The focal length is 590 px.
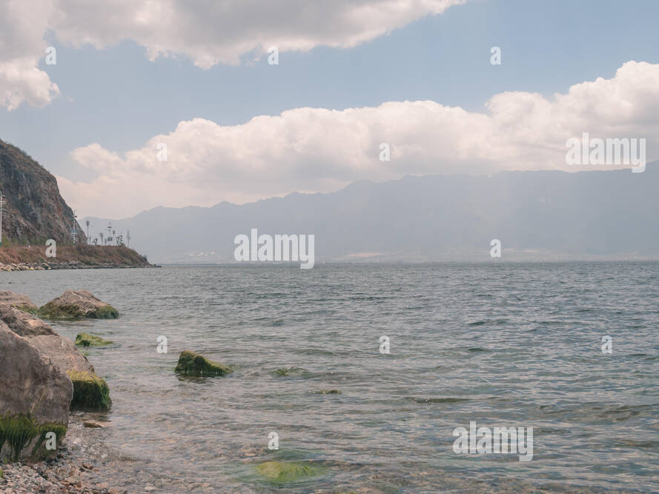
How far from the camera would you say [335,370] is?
20.2 m

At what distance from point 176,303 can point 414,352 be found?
1348 inches

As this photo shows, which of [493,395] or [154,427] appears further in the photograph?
[493,395]

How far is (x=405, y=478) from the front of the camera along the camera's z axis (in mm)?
10007

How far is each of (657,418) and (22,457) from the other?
45.5 feet

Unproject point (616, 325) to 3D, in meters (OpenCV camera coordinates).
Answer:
(16.04, 4.50, 34.52)

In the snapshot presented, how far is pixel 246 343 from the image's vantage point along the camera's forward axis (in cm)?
2722

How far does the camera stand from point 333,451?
37.7 ft

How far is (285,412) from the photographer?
48.4 ft

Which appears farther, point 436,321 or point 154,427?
point 436,321

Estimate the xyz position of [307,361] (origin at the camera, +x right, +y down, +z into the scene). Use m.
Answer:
(-0.86, 4.37, 22.05)

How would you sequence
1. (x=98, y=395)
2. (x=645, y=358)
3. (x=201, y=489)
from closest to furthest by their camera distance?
(x=201, y=489), (x=98, y=395), (x=645, y=358)

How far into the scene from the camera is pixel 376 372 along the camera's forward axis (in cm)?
1971

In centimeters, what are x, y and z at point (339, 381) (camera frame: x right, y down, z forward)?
(31, 428, 1846)

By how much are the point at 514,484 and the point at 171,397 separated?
9.77m

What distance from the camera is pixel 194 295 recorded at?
64760mm

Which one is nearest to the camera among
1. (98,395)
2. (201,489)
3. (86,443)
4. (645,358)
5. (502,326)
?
(201,489)

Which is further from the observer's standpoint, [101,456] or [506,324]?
[506,324]

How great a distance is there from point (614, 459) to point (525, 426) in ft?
7.72

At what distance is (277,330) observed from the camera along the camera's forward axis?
32204 millimetres

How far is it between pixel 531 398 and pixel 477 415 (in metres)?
2.52

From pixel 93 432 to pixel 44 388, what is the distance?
2590 mm

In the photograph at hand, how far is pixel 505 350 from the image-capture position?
2461 cm
